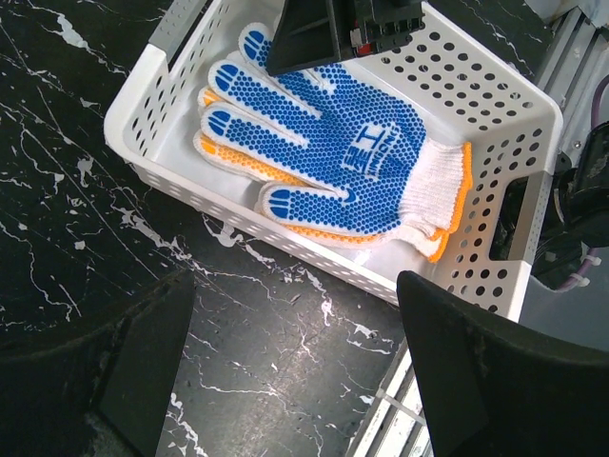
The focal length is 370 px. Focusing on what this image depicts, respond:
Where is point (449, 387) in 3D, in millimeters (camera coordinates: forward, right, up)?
(99, 41, -41)

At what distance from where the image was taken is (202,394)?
0.880 feet

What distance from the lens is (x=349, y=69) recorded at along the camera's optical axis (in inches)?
12.69

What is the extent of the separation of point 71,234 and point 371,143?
0.23 meters

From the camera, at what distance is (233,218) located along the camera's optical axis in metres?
0.25

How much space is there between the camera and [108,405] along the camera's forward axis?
84 mm

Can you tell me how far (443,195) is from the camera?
12.52 inches

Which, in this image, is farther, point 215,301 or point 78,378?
point 215,301

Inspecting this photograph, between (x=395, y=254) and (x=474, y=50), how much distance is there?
0.17 meters

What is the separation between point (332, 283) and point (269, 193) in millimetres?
95

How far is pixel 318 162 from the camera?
0.949 feet

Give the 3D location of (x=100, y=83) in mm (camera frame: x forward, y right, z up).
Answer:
(272, -145, 109)

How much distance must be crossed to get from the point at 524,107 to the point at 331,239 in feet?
0.63

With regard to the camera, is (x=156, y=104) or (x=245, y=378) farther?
(x=245, y=378)

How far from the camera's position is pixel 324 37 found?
0.762 feet

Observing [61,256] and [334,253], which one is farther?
[61,256]

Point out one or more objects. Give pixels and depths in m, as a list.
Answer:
- basket (172, 175): 0.206 m

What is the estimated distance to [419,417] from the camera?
32.4 cm
